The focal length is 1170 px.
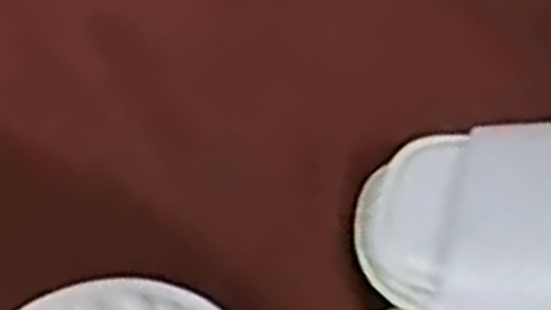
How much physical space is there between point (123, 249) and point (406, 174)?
13.2 centimetres

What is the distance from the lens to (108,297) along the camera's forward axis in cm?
48.1

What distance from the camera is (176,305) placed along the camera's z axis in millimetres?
481

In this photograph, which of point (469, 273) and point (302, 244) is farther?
point (302, 244)

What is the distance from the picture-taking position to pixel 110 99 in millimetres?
603

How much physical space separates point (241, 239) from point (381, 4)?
0.558ft

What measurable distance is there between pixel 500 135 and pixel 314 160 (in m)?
0.099

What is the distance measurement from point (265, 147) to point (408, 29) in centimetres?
11.1

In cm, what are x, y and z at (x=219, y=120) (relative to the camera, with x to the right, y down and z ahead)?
(-2.8, -1.8, 59.2)

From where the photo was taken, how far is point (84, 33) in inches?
24.67

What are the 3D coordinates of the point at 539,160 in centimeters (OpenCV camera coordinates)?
(11.1, 0.3, 48.6)

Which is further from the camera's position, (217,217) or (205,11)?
(205,11)

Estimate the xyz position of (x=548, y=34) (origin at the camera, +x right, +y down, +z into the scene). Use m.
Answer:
(0.145, -0.064, 0.614)

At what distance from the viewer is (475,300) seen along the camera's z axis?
47.2 centimetres

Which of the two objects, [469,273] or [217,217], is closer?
[469,273]

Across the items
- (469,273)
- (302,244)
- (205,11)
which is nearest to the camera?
(469,273)

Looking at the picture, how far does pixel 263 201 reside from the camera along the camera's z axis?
54.8cm

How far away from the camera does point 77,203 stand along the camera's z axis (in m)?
0.547

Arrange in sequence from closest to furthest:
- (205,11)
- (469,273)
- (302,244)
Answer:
1. (469,273)
2. (302,244)
3. (205,11)

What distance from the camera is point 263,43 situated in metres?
0.624

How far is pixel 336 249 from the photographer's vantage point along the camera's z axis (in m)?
0.517

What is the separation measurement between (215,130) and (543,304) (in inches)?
7.87
